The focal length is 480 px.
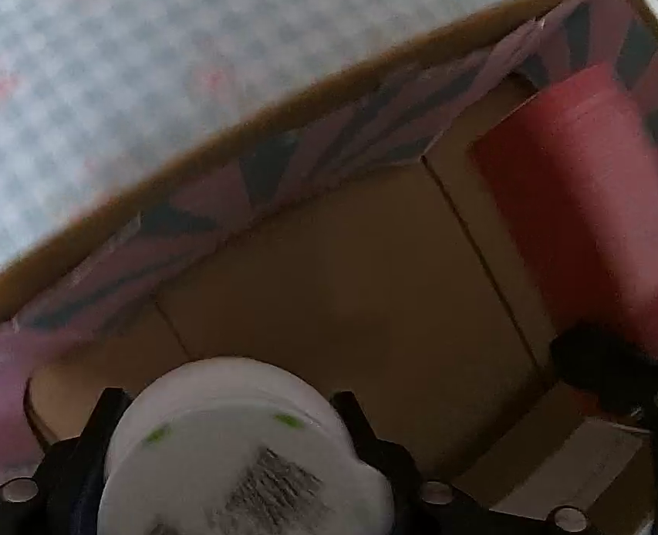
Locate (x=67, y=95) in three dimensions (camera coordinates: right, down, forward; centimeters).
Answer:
(-10.5, -7.5, 16.7)

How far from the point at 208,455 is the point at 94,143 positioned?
0.146 m

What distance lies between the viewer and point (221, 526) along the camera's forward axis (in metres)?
0.070

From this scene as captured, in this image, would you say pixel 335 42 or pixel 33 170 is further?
pixel 335 42

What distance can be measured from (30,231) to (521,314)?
8.40 inches

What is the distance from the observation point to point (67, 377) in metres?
0.155

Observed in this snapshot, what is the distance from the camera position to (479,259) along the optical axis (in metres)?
0.202

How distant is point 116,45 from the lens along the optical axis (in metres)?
0.174

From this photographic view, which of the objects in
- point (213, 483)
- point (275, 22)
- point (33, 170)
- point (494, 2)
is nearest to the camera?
point (213, 483)

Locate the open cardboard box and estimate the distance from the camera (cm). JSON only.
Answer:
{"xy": [372, 260], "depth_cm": 18.8}

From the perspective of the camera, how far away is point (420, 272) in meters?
0.194

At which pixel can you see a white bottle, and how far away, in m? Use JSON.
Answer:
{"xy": [238, 503], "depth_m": 0.072}

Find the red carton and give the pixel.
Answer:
[592, 211]

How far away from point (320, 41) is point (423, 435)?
0.572 feet

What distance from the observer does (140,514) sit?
68mm

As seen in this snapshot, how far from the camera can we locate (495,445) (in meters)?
0.197

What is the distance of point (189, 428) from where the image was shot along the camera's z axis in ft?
0.239

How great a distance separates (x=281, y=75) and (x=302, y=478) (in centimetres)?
16.4

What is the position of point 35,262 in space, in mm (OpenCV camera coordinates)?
(-64, -2, 90)

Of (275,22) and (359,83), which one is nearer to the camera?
(359,83)
